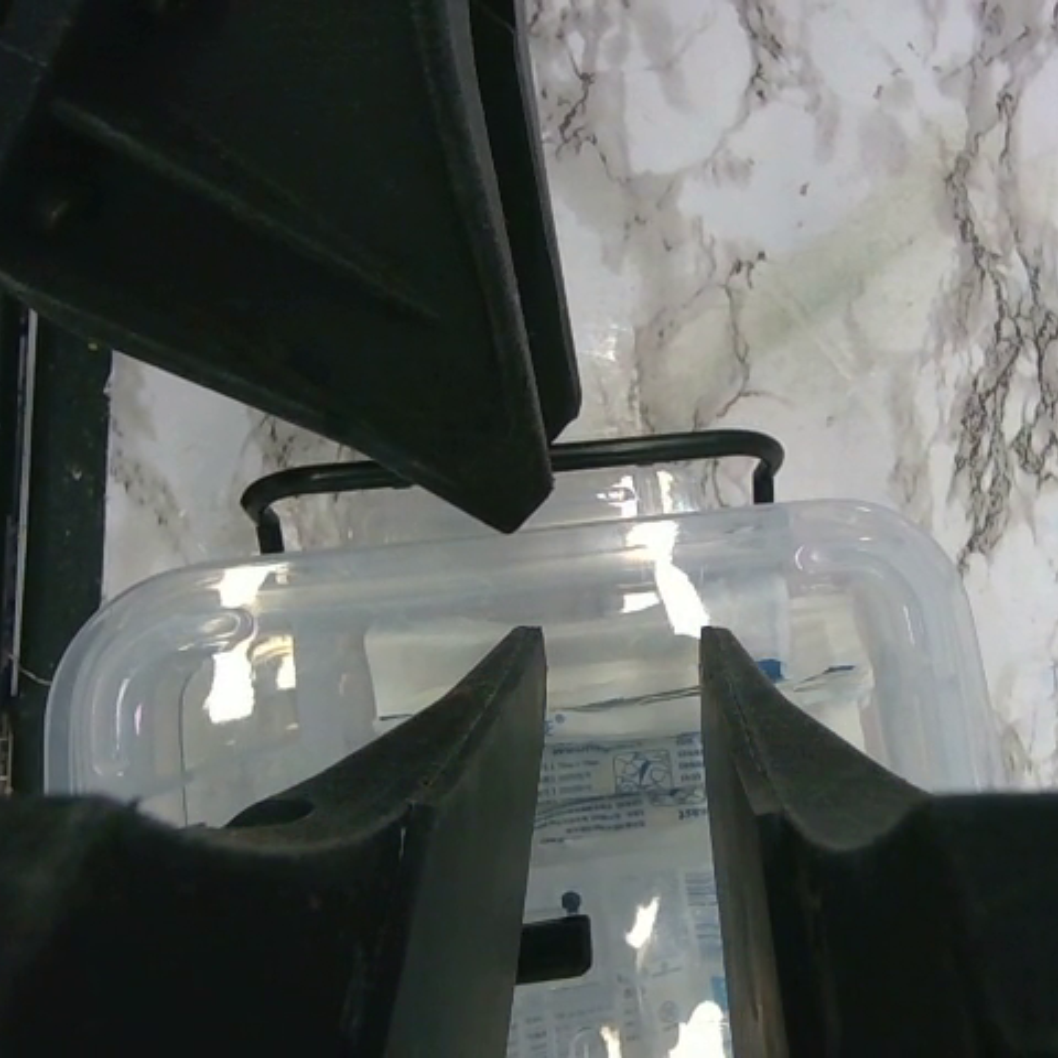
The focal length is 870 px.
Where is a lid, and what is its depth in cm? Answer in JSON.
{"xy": [219, 684], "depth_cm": 14.7}
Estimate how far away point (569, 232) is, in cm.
30.8
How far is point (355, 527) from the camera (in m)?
0.282
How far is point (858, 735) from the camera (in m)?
0.169
